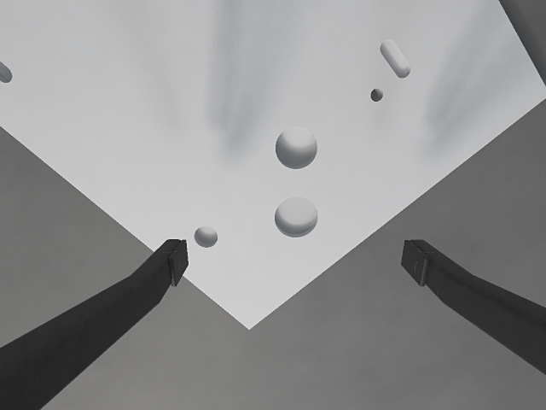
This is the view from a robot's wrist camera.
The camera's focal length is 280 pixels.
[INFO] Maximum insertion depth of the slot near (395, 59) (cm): 0.3
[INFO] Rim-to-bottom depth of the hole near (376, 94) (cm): 0.7
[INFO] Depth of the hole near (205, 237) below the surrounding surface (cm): 0.5
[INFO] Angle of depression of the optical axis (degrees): 71
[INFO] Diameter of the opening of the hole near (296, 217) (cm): 2.3
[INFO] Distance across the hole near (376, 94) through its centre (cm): 0.6
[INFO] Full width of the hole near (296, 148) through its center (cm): 2.1
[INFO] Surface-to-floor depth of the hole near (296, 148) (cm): 0.7
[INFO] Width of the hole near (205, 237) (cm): 1.3
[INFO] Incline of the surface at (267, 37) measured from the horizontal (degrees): 0
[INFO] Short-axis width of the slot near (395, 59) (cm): 0.7
